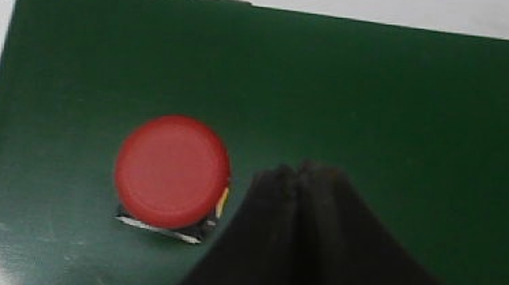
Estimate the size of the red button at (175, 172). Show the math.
Physical size ≈ 4.2 cm
Endpoints: (115, 172), (228, 172)
Size in pixels = 228 − 115 = 113 px
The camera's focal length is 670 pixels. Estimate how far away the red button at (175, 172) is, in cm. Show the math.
Distance from the camera = focal length × physical size / size in pixels = 670 × 4.2 / 113 = 24.9 cm
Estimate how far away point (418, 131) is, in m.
0.325
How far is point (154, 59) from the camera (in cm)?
31.6
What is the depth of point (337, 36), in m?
0.336
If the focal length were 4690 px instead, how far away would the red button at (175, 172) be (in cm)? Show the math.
Distance from the camera = focal length × physical size / size in pixels = 4690 × 4.2 / 113 = 174.3 cm
